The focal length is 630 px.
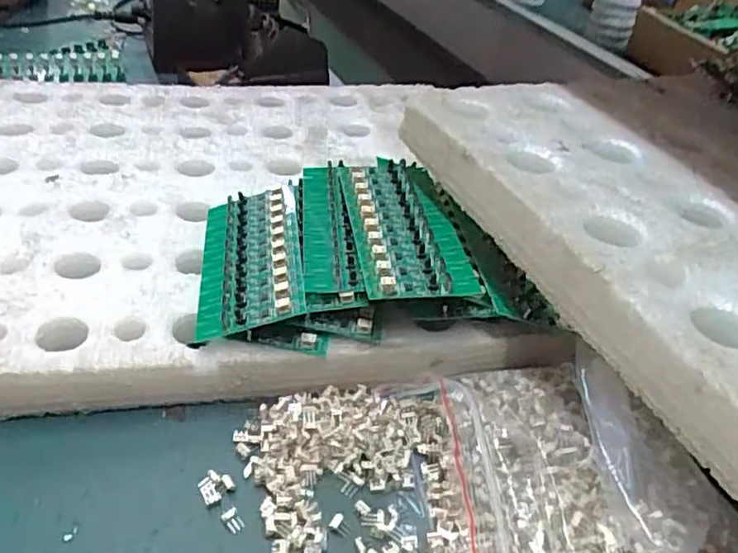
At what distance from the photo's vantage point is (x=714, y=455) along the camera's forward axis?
245mm

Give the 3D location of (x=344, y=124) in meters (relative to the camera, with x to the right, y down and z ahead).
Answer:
(-0.023, -0.142, 0.586)

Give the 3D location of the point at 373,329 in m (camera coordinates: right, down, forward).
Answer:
(0.002, 0.030, 0.360)

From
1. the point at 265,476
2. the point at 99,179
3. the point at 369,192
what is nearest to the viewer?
the point at 265,476

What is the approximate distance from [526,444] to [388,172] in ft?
0.67

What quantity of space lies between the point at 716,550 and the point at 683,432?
67mm

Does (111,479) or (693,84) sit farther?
(693,84)

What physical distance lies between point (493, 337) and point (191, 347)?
6.84 inches

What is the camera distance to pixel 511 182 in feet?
1.13

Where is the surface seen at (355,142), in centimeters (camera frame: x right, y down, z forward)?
(-1.2, -11.9, 55.7)

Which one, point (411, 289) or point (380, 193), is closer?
point (411, 289)

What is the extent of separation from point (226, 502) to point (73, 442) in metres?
0.09

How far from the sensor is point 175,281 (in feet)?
1.25

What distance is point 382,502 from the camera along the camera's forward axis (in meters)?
0.32

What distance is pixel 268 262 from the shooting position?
37.7cm

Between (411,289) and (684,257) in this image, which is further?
(411,289)

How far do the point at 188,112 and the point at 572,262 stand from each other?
1.326 feet

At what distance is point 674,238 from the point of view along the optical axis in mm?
316

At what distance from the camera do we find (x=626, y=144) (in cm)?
40.4

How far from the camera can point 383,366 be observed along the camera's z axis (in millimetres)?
362

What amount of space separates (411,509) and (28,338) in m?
0.22

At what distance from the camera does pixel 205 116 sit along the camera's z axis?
57.1 cm

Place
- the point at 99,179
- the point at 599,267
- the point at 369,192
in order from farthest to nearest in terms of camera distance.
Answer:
1. the point at 99,179
2. the point at 369,192
3. the point at 599,267
